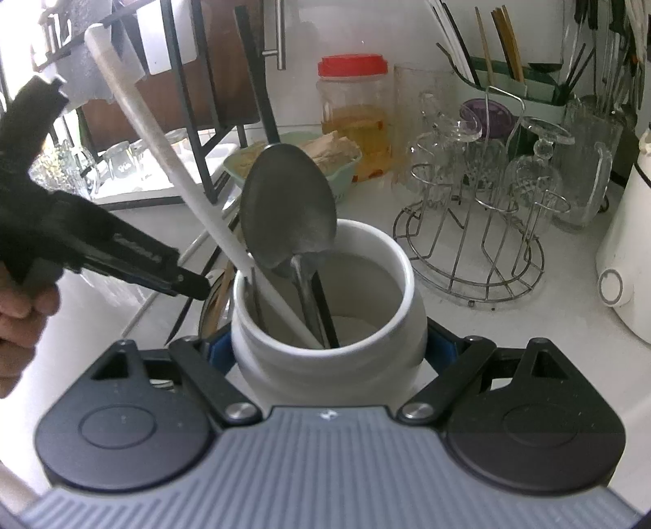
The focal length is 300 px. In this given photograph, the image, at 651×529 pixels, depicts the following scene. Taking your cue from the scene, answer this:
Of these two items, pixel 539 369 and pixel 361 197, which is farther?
pixel 361 197

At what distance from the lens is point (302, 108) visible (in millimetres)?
451

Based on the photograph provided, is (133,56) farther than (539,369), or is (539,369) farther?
(133,56)

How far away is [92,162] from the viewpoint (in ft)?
1.26

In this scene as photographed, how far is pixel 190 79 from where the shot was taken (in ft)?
1.12

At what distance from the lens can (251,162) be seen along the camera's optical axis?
348mm

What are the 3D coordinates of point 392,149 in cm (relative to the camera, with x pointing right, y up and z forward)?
(8.9, 14.7, 40.3)

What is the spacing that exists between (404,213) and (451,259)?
0.09m

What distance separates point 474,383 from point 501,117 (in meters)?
0.26

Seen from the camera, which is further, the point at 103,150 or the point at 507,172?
the point at 103,150

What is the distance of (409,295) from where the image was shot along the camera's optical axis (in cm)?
8.6

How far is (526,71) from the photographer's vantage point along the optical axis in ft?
0.99

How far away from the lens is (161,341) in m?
0.23

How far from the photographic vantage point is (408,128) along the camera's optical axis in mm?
372

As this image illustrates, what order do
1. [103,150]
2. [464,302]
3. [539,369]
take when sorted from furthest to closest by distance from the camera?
[103,150] > [464,302] > [539,369]

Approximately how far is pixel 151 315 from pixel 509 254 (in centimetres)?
37.2

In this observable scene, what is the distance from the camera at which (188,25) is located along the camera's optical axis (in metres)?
0.27

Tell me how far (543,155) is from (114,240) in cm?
34.8

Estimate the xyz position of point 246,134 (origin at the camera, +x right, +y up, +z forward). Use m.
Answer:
(-0.153, 0.215, 0.502)

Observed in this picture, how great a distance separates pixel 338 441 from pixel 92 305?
351mm

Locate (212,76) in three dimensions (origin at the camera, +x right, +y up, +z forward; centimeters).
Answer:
(-16.8, 25.3, 35.2)

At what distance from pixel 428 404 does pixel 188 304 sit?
25.9 cm

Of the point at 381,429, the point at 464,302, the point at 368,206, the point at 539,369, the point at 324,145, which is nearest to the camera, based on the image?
the point at 381,429
